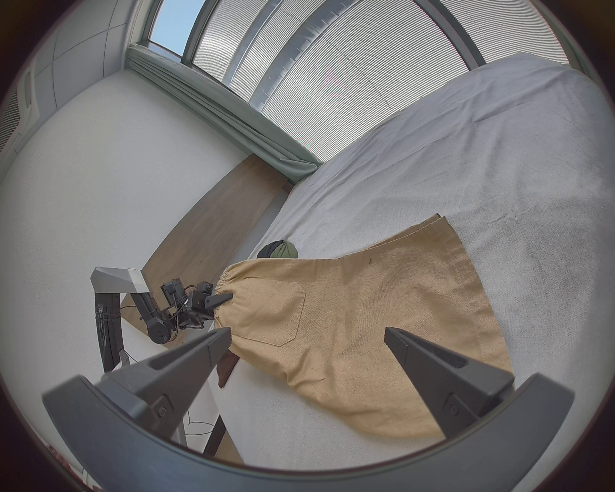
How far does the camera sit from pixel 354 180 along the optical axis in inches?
21.21

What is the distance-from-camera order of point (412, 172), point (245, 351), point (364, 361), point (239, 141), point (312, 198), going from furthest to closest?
point (239, 141)
point (312, 198)
point (412, 172)
point (245, 351)
point (364, 361)

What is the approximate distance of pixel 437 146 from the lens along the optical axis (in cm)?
29.6

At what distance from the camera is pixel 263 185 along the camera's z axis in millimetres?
1266

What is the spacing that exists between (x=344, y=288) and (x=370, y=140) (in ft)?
2.558

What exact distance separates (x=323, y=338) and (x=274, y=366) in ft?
0.292

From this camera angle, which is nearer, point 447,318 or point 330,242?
point 447,318

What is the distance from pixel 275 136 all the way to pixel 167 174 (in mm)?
820

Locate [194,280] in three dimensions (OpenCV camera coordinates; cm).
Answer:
(-62.6, 18.8, 81.3)

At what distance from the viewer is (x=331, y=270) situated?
307 millimetres

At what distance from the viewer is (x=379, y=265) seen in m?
0.250

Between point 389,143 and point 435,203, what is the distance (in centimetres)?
43.4

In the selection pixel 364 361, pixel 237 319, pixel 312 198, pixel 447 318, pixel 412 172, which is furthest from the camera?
pixel 312 198

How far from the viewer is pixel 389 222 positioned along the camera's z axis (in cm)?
29.4

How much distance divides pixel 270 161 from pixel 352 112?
0.702 metres

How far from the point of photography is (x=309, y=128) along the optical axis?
1.061 m

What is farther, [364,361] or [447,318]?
[364,361]

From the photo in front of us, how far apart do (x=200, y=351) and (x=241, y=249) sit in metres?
1.046

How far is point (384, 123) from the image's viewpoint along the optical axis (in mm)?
735

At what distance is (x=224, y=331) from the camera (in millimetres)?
82

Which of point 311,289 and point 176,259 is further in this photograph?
point 176,259

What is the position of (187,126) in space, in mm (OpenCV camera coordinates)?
(-982, -988, 997)

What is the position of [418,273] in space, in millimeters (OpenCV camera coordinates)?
(147, 35, 191)
